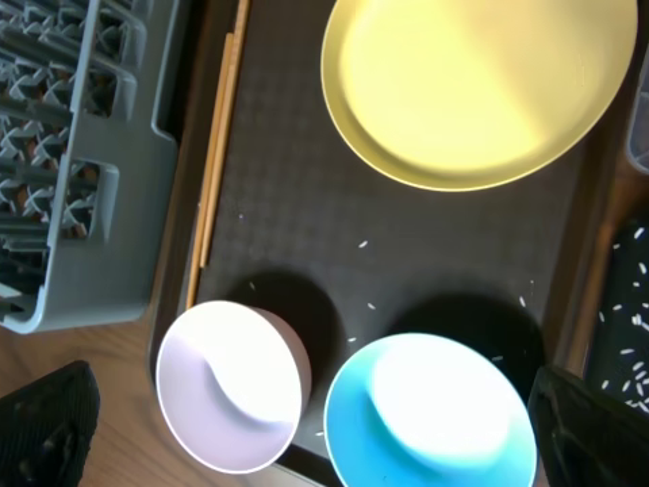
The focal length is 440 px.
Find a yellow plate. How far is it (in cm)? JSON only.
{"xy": [469, 83], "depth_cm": 28.8}
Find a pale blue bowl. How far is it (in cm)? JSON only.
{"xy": [373, 459], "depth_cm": 28.8}
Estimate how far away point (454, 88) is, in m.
0.29
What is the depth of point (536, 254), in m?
0.27
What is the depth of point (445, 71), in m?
0.29
